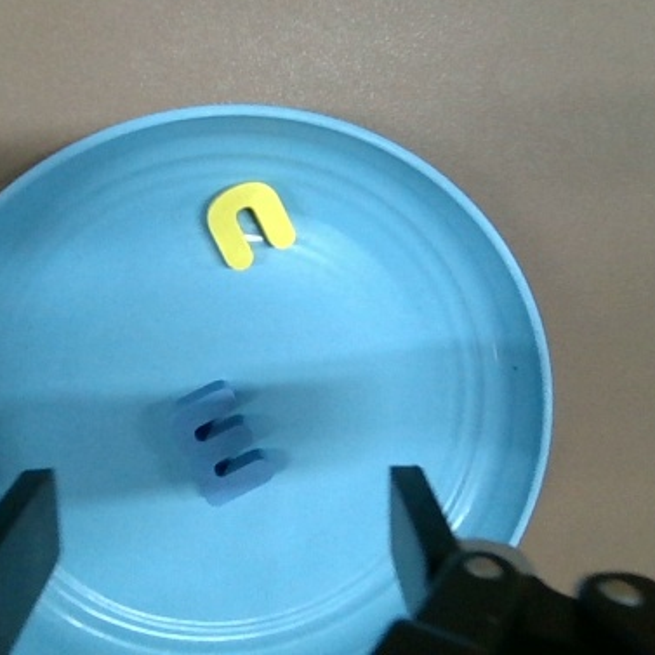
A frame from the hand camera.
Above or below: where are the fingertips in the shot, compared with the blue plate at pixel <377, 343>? below
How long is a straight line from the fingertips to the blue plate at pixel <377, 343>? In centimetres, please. 7.9 centimetres
